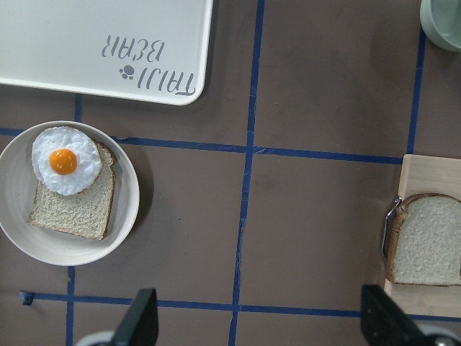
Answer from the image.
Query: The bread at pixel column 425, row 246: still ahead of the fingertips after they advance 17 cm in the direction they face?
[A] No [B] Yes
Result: [B] Yes
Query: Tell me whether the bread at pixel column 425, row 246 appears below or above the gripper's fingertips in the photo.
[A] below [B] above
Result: [B] above
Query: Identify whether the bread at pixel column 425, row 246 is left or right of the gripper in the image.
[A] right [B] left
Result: [A] right
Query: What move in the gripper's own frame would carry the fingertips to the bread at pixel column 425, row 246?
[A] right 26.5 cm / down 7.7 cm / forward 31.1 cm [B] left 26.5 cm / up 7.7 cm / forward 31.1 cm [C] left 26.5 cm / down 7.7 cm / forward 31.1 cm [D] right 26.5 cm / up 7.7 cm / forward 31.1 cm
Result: [A] right 26.5 cm / down 7.7 cm / forward 31.1 cm
